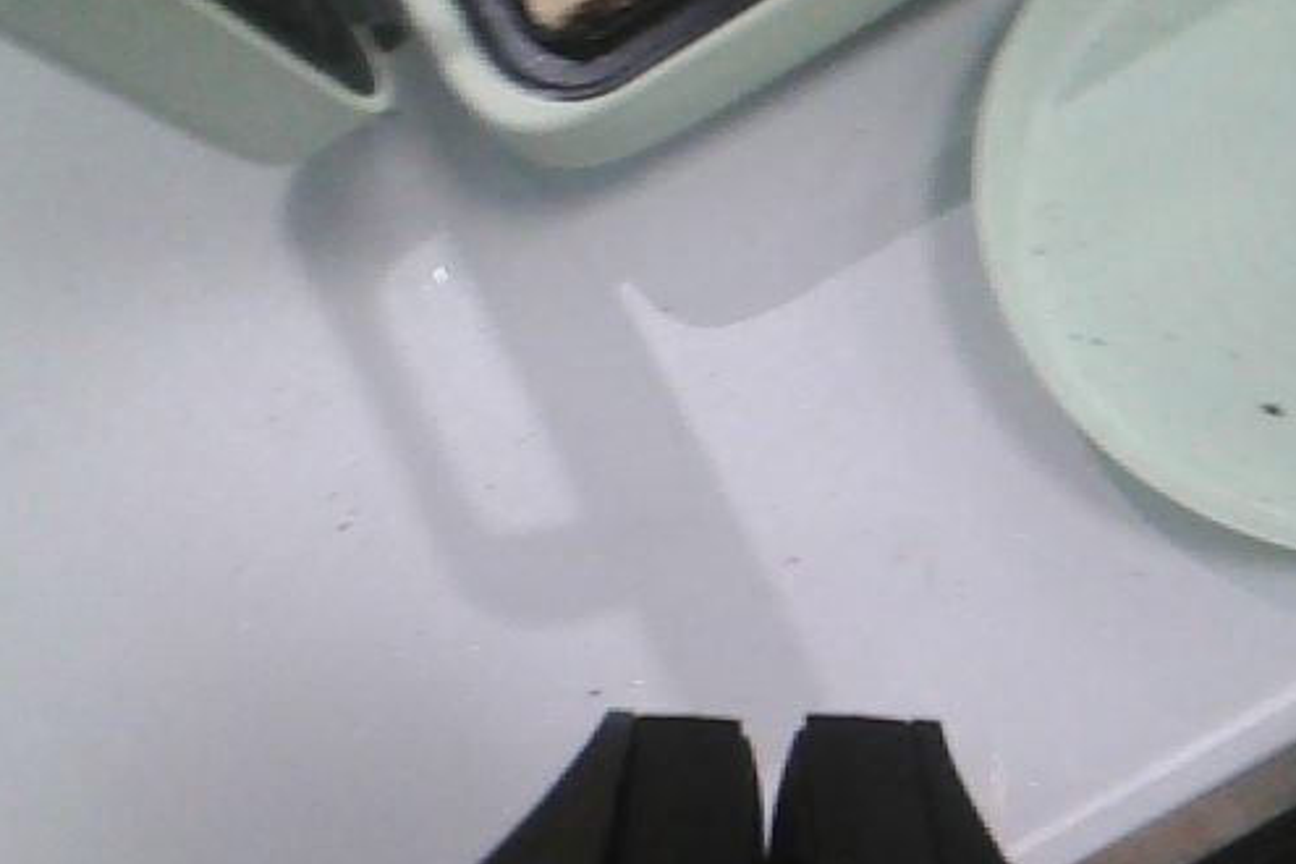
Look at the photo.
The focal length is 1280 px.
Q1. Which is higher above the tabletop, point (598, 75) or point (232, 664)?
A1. point (598, 75)

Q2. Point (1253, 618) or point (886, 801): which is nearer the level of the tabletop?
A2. point (1253, 618)

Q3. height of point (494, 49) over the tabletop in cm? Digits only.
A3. 5.9

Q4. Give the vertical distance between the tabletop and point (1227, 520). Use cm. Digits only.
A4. 1.6

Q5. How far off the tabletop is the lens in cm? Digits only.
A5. 32.5

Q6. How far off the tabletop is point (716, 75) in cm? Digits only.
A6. 4.8

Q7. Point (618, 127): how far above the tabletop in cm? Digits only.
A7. 4.9

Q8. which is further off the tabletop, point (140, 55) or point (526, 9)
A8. point (140, 55)

